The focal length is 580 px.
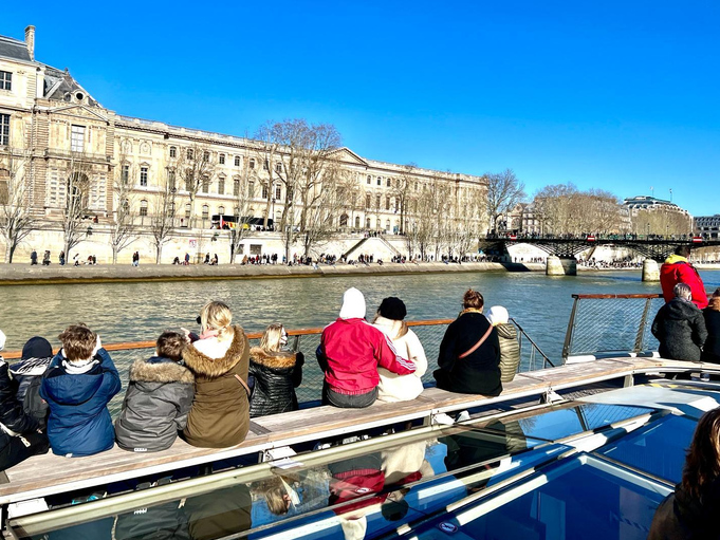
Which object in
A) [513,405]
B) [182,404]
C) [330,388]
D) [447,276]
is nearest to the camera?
[182,404]

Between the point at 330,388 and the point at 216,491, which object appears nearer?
the point at 216,491

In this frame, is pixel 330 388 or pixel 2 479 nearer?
pixel 2 479

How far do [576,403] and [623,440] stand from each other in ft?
3.66

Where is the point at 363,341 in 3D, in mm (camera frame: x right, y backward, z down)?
(23, -4203, 520)

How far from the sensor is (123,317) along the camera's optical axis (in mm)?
19418

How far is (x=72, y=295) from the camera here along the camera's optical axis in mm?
25085

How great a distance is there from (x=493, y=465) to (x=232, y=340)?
1.66 metres

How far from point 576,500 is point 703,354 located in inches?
195

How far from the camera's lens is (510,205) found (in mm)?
74856

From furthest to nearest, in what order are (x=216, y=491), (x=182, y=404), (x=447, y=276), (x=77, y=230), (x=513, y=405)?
(x=447, y=276)
(x=77, y=230)
(x=513, y=405)
(x=182, y=404)
(x=216, y=491)

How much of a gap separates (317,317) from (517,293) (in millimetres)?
17329

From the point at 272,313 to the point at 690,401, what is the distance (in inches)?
734

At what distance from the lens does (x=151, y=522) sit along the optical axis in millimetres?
2394

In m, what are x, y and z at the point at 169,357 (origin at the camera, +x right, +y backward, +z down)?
(-1.20, -3.66, 0.55)

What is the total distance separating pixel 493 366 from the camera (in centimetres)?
466

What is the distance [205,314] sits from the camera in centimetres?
355

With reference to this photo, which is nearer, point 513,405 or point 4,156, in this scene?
point 513,405

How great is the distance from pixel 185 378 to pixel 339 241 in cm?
4950

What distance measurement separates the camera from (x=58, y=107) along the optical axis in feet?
135

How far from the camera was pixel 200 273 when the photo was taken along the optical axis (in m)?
35.2

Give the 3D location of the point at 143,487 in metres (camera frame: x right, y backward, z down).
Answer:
(-1.14, -3.05, 1.15)

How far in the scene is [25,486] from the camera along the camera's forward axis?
2664 millimetres
